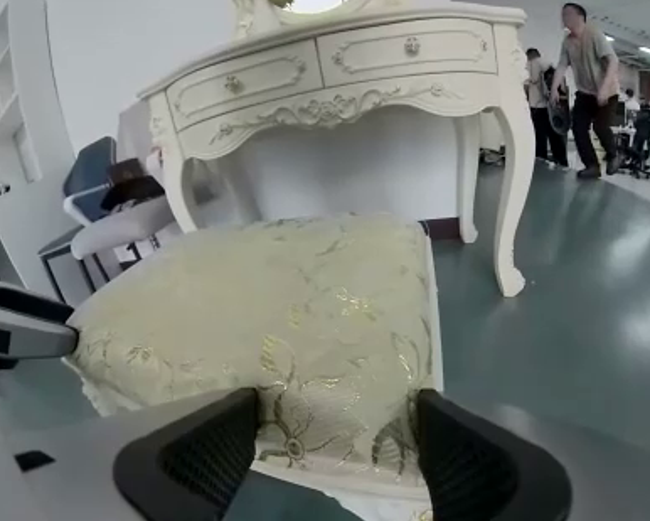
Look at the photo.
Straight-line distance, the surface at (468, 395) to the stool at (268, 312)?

55.3 centimetres.

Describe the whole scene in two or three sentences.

A gripper with two black fingers is at the edge of a padded seat covered in pale fabric with a floral pattern. Behind it stands an ornate cream dressing table with carved drawers and curved legs. Chairs with things piled on them are on the left, and people are in the background on the right of a room with a shiny grey-green floor.

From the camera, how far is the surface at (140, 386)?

10.3 centimetres.

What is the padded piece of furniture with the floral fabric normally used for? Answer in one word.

Sitting

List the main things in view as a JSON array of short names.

["padded floral seat", "cream dressing table", "chairs", "people", "gripper fingers", "shelves"]

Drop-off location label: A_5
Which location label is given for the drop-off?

A_5

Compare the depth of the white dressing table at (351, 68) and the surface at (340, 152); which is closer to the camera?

The white dressing table at (351, 68).

